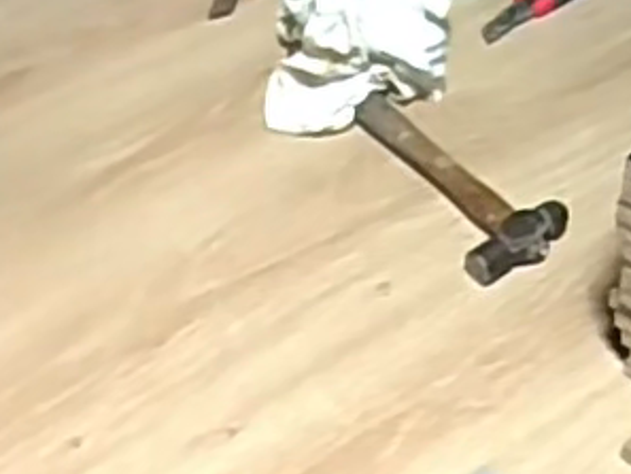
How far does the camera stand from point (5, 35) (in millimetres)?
1022

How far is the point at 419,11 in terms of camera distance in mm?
893

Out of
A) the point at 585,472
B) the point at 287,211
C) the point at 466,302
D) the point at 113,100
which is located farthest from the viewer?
the point at 113,100

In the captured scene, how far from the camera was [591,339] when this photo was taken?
2.475ft

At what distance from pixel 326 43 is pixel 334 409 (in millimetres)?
292

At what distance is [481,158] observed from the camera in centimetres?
87.8

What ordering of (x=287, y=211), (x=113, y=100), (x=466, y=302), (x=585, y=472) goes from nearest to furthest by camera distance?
(x=585, y=472) < (x=466, y=302) < (x=287, y=211) < (x=113, y=100)

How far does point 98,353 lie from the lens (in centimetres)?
77.6

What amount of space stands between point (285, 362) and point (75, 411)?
0.420 ft

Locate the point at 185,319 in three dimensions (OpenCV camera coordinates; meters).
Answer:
(-0.082, 0.053, 0.797)

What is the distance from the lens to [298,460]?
71.4cm

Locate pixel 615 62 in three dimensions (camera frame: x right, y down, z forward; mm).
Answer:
(226, -132, 931)

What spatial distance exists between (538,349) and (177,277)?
0.239 m

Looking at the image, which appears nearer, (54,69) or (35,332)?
(35,332)

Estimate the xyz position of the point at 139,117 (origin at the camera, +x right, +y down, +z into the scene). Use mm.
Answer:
(-129, -87, 942)

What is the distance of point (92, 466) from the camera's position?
71.8 cm

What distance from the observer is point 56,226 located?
0.856 metres

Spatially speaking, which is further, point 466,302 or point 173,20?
point 173,20

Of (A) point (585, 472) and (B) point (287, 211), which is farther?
(B) point (287, 211)

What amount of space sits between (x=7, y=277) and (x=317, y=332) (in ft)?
0.679

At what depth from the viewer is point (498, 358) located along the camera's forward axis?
2.467 ft

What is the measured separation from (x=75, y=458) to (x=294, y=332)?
0.155 m

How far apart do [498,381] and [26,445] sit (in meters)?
0.277
